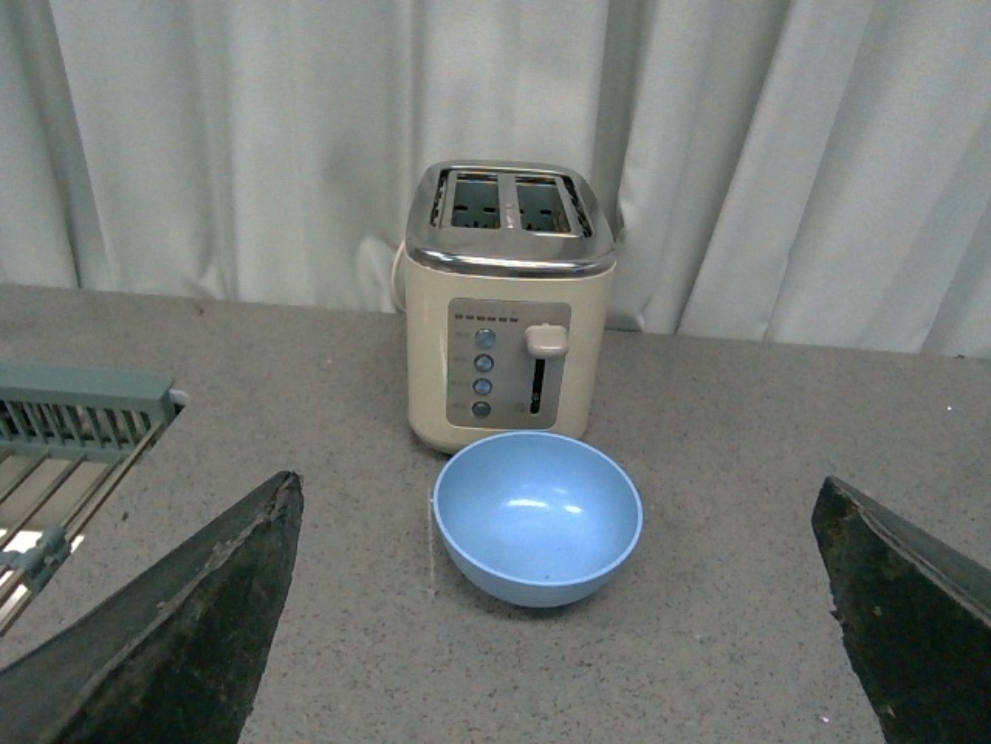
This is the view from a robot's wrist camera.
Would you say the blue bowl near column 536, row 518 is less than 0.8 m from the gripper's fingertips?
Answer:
Yes
